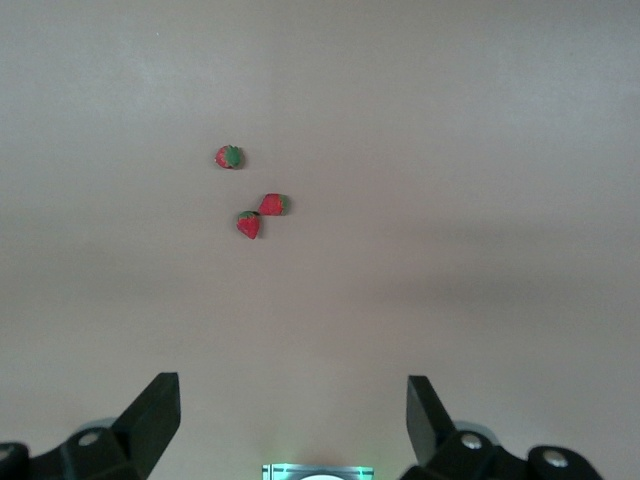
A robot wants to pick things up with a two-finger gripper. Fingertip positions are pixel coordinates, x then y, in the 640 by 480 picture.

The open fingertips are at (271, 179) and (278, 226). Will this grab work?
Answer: Yes

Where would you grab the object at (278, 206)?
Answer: [[271, 185], [271, 220]]

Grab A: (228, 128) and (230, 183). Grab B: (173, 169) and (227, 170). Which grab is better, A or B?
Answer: A

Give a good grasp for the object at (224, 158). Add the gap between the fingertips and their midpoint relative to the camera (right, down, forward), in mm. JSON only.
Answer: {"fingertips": [[224, 138], [234, 174]], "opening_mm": 49, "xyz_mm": [-126, -115, 526]}

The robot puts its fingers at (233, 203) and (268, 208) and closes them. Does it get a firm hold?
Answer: No

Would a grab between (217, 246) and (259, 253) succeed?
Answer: No

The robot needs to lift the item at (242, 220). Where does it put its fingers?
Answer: [[232, 220], [267, 226]]

